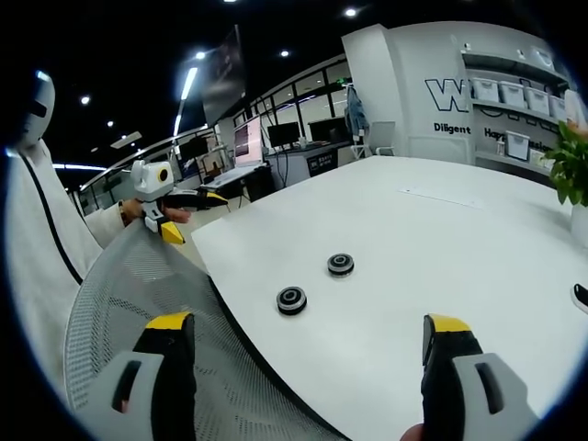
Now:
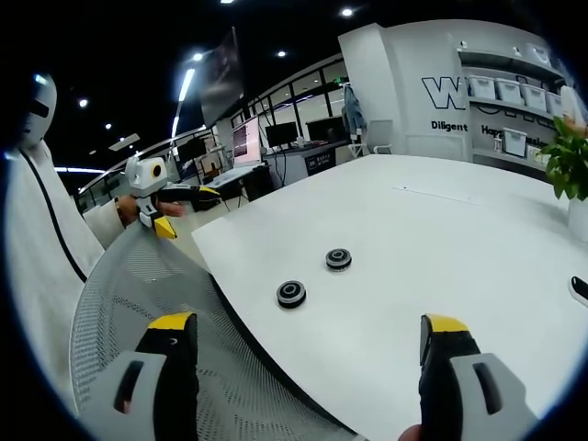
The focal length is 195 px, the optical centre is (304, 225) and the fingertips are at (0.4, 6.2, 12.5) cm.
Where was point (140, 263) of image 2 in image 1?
[139, 263]
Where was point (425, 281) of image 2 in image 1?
[429, 287]
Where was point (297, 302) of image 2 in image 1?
[298, 309]
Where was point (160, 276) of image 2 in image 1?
[158, 276]
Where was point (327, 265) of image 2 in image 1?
[329, 270]
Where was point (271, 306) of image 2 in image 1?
[271, 312]
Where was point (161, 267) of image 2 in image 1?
[160, 268]
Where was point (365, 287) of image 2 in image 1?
[368, 293]
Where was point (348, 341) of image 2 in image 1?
[350, 350]
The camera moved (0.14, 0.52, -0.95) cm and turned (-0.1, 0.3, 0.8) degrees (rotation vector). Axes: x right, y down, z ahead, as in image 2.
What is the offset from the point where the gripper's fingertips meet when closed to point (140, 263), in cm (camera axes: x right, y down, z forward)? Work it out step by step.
In image 1: (139, 263)
Lens distortion: too large to triangulate
Depth by eye ~ 21.0 cm
Right of the camera ~ -24.6 cm
Down from the camera ~ 5.7 cm
Offset = (right, down, depth) - fingertips = (-24.6, 5.7, 21.0) - (0.4, 6.2, 12.5) = (-25.0, -0.5, 8.5) cm
Between the fingers? no
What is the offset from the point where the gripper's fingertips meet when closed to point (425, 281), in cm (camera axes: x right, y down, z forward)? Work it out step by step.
In image 1: (429, 287)
Lens distortion: too large to triangulate
Depth by eye ~ 23.9 cm
Right of the camera ~ 18.0 cm
Down from the camera ~ 8.3 cm
Offset = (right, down, depth) - fingertips = (18.0, 8.3, 23.9) - (0.4, 6.2, 12.5) = (17.6, 2.1, 11.4) cm
Between the fingers? no
